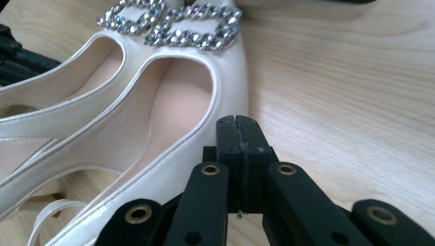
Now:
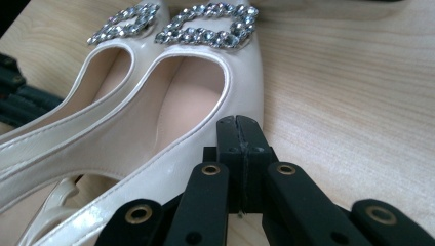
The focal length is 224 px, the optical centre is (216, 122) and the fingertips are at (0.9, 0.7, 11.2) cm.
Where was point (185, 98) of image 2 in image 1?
[175, 96]
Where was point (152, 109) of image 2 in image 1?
[144, 106]
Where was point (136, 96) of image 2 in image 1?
[129, 95]
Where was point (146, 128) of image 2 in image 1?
[139, 125]
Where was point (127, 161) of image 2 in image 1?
[123, 156]
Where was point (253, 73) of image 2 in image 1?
[239, 72]
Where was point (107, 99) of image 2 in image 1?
[98, 92]
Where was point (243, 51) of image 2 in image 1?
[228, 52]
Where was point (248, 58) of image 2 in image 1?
[233, 59]
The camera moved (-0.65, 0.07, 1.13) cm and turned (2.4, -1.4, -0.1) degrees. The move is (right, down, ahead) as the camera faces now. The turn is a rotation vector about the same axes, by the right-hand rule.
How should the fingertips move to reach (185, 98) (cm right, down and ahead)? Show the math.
Match in image 1: (175, 96)
Lens distortion: small
Corrected for the turn = (175, 96) rotated by (-2.4, 1.4, 0.1) degrees = (181, 105)
Parallax in y = 105 - 98 = 7 px, too small to triangulate
Estimated depth: about 16.2 cm
Right of the camera = (x - centre x) * depth / focal length = (185 - 216) * 16.2 / 224 = -2.2 cm
Down from the camera = (y - centre y) * depth / focal length = (98 - 122) * 16.2 / 224 = -1.7 cm
Offset = (right, down, depth) - fingertips = (-2.2, -1.7, 16.2) - (0.9, 0.7, 11.2) = (-3.1, -2.4, 5.0) cm
Is that point where the fingertips would close? no
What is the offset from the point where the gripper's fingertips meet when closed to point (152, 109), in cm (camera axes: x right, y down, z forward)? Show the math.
Match in image 1: (144, 106)
Lens distortion: small
Corrected for the turn = (144, 106) rotated by (-2.4, 1.4, 0.1) degrees = (150, 115)
Parallax in y = 115 - 109 = 6 px, too small to triangulate
Estimated depth: about 15.4 cm
Right of the camera = (x - centre x) * depth / focal length = (152 - 216) * 15.4 / 224 = -4.4 cm
Down from the camera = (y - centre y) * depth / focal length = (109 - 122) * 15.4 / 224 = -0.9 cm
Offset = (right, down, depth) - fingertips = (-4.4, -0.9, 15.4) - (0.9, 0.7, 11.2) = (-5.3, -1.6, 4.2) cm
Is that point where the fingertips would close? no
